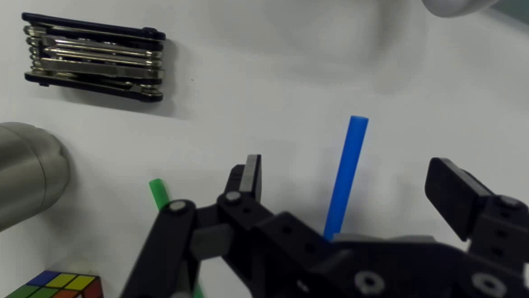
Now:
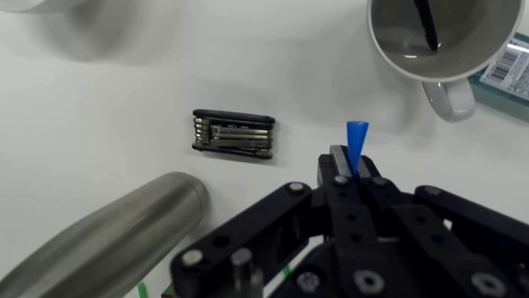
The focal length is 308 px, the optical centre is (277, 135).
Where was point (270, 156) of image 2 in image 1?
[157, 97]
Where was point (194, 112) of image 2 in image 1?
[24, 15]
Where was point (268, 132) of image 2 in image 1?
[153, 54]
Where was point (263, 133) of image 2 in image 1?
[143, 54]
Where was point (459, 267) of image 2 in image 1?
on the gripper
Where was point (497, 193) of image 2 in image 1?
[514, 168]
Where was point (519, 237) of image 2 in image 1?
on the gripper
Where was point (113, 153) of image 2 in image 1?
out of view
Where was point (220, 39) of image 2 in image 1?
out of view
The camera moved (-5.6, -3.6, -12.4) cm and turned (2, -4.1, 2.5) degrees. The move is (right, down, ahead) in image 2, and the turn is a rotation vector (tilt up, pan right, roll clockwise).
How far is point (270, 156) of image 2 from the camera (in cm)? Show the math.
Same point in image 1: (157, 97)
Lens distortion: small
With the camera's turn undone = (157, 97) rotated by (-2, 4.1, -2.5) degrees = (181, 113)
Parallax in x = 181 - 270 = -89 px
Pixels from centre = 181 - 277 = -96 px
Depth = (focal length * move right - pixels from centre * move ahead) / parallax = (308 * (-5.6) - (-96) * (-12.4)) / (-89) = (-1724.8 - 1190.4) / (-89) = -2915.2 / (-89) = 32.8 cm
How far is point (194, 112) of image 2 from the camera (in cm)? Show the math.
Same point in image 1: (24, 15)
Lens distortion: small
With the camera's turn undone = (24, 15) rotated by (-2, 4.1, -2.5) degrees = (57, 43)
Parallax in x = 57 - 194 = -137 px
Pixels from centre = 57 - 277 = -220 px
Depth = (focal length * move right - pixels from centre * move ahead) / parallax = (308 * (-5.6) - (-220) * (-12.4)) / (-137) = (-1724.8 - 2728) / (-137) = -4452.8 / (-137) = 32.5 cm
